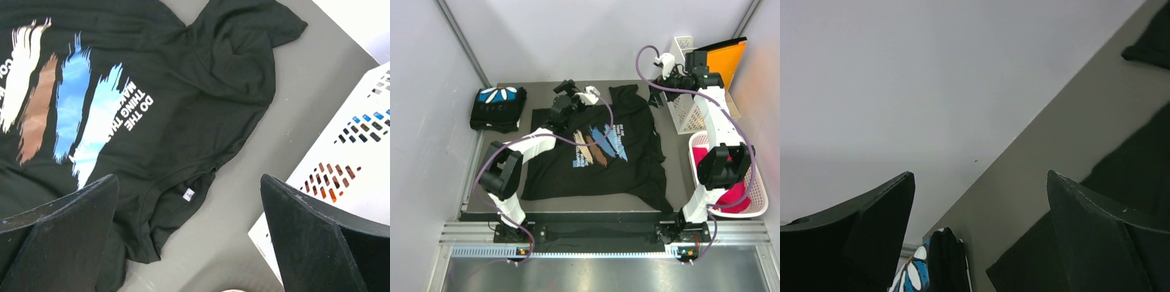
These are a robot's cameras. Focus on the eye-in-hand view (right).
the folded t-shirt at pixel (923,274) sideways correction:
0.10m to the left.
